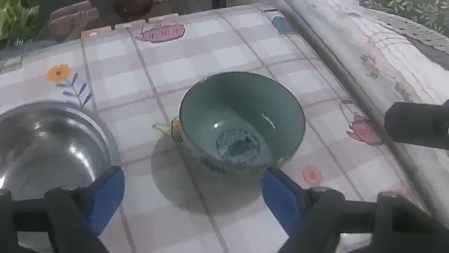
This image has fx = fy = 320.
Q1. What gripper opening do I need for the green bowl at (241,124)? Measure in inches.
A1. 4.4in

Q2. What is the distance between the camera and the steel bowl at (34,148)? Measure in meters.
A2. 0.302m

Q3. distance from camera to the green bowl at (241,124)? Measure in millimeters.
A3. 333mm

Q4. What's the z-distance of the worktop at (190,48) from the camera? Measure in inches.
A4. 17.3in

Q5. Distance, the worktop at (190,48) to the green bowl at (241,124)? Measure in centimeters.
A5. 15.2cm

